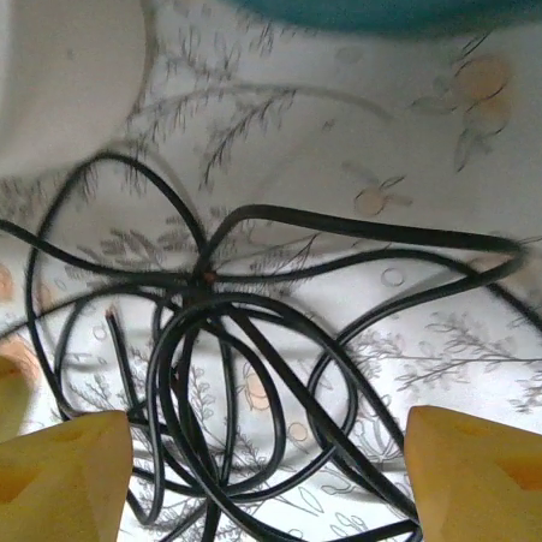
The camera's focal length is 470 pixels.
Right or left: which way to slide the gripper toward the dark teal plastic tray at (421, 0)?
right

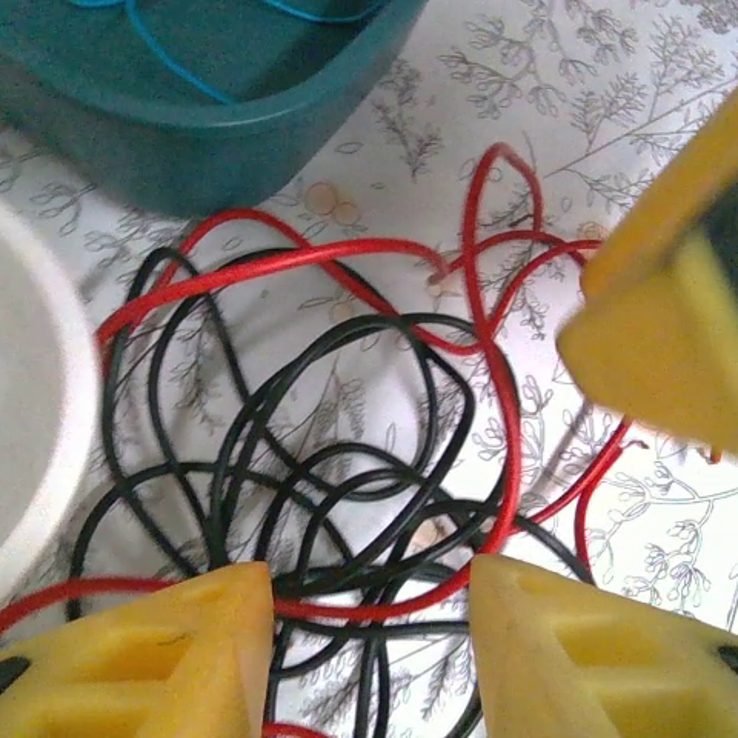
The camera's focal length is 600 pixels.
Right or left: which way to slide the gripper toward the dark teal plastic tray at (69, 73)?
left

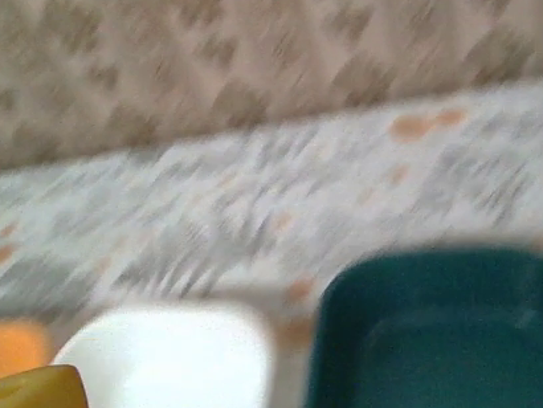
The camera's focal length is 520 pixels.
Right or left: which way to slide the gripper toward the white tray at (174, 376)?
left

